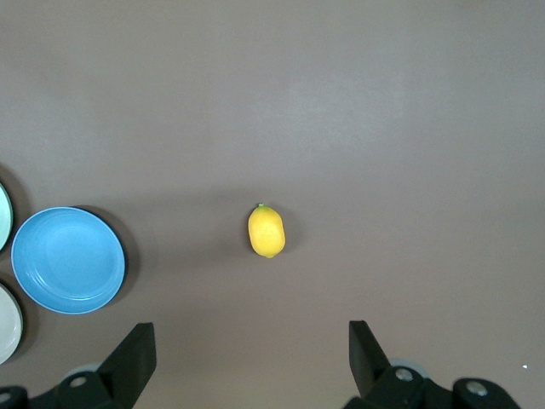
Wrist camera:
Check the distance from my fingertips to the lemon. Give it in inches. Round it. 15
